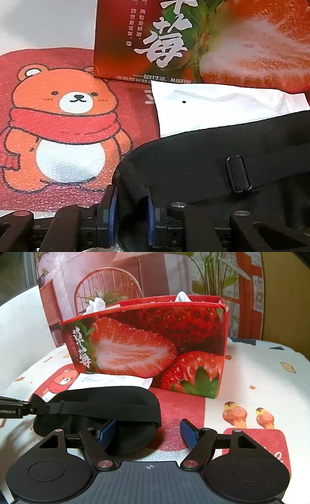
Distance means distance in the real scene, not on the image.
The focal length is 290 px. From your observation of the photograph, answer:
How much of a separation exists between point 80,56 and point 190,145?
15.3cm

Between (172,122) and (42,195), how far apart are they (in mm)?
103

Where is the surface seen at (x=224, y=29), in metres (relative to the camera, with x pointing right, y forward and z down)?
(0.056, 0.216, -0.076)

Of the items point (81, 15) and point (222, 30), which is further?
point (81, 15)

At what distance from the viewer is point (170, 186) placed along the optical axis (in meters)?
0.160

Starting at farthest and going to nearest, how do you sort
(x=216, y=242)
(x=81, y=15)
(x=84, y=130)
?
1. (x=81, y=15)
2. (x=84, y=130)
3. (x=216, y=242)

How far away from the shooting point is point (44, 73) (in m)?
0.242

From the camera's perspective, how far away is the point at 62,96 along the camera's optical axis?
225mm

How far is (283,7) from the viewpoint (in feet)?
0.658

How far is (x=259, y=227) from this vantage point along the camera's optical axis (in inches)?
3.37

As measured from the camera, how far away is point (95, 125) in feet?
0.689

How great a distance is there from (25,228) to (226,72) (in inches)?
8.34

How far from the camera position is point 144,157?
0.167m

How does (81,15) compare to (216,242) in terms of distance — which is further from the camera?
(81,15)

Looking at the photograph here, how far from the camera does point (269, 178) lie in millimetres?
170

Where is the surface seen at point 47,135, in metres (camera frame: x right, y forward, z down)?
(-0.075, 0.195, 0.006)

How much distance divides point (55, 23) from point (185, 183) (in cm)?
25.3

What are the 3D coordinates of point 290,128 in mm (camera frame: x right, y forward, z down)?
(105, 206, 2)

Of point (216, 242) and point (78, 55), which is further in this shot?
point (78, 55)

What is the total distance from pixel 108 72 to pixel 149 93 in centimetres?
3.9

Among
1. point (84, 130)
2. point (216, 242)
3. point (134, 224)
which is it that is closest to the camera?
point (216, 242)

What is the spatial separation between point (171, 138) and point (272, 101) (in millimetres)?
119

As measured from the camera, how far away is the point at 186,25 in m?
0.215
